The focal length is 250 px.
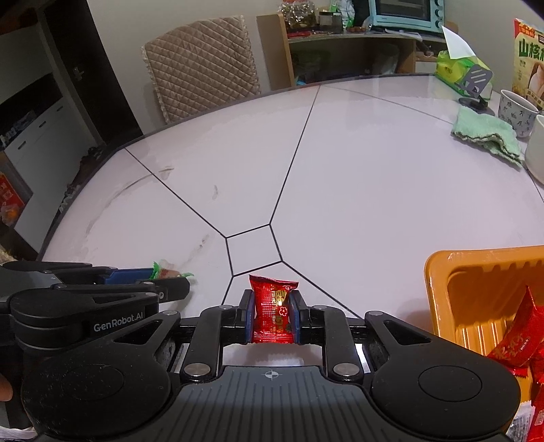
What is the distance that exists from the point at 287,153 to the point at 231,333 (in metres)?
0.269

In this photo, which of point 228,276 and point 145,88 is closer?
point 228,276

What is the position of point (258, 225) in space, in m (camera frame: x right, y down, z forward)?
(-0.013, -0.009, 0.247)

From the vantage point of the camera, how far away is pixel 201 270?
226mm

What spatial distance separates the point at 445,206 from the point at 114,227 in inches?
15.62

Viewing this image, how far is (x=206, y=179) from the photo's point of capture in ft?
1.024

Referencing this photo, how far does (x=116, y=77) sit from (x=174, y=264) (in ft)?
4.100

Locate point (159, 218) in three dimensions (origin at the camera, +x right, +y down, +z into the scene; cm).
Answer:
(-13.4, -2.0, 28.3)

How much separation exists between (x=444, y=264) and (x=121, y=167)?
48.6 cm

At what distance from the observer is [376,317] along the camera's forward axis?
85 mm

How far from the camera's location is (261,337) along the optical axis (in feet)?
0.416

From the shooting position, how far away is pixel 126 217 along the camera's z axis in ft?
0.984

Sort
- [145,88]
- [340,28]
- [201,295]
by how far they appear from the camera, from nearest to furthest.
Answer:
[201,295] < [340,28] < [145,88]

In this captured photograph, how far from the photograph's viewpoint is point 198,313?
7.86 inches

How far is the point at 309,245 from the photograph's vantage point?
0.223 m

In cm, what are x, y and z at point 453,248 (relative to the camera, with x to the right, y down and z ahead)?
(16.6, 1.2, 19.0)

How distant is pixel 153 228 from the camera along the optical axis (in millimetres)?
274

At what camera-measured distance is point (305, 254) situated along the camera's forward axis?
8.58 inches

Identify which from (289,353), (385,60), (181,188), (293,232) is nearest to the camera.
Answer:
(289,353)

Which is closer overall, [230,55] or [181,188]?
[181,188]

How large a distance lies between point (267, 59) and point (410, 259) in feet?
4.070

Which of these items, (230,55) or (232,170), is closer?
(232,170)

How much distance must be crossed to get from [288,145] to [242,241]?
162 mm
